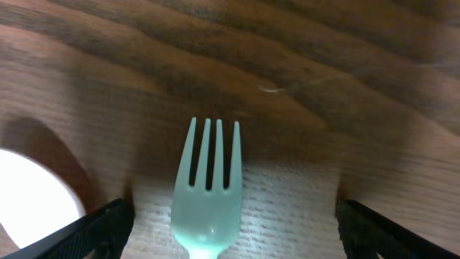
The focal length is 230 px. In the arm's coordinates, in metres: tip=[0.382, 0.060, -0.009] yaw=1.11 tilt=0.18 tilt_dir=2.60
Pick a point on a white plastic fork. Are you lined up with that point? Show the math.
White plastic fork: pixel (206, 209)
Where the gripper would land: (229, 212)
Offset right in the picture ~ -0.008 m
Offset up in the picture ~ 0.008 m
Picture right, in the arm's axes = (cos(yaw), sin(yaw)) = (cos(1.11), sin(1.11)) = (0.445, 0.896)
Picture up, in the arm's axes = (-sin(yaw), cos(yaw)) = (-0.896, 0.445)
Move = offset right * picture right + offset up * picture up = -0.008 * (0.445, 0.896) + 0.008 * (-0.896, 0.445) = (-0.011, -0.004) m
New position = tip + move = (0.382, 0.060) + (-0.011, -0.004) = (0.371, 0.056) m
Length of the move = sqrt((-0.011)**2 + (-0.004)**2) = 0.012 m
Lined up (within 0.02 m)? 0.012 < 0.02, so yes
